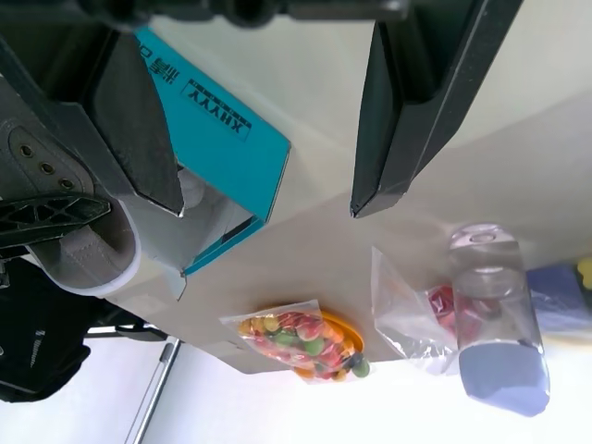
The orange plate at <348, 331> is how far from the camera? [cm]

Estimated at 54.0 centimeters.

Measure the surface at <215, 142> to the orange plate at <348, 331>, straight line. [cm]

About 39.0 centimeters, straight-line.

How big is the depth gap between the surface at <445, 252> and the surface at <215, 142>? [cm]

Depth difference is 14.2 centimeters.

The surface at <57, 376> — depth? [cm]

Maybe 103.0 centimeters.

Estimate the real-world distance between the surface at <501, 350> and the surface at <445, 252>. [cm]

Somewhere around 14.4 centimeters.

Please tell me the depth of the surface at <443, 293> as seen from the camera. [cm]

The depth is 37.3 centimeters.

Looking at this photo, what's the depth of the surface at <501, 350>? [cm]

Maybe 25.5 centimeters.

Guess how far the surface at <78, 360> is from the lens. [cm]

109.9 centimeters.

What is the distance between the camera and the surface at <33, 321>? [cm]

Depth: 93.4 centimeters.

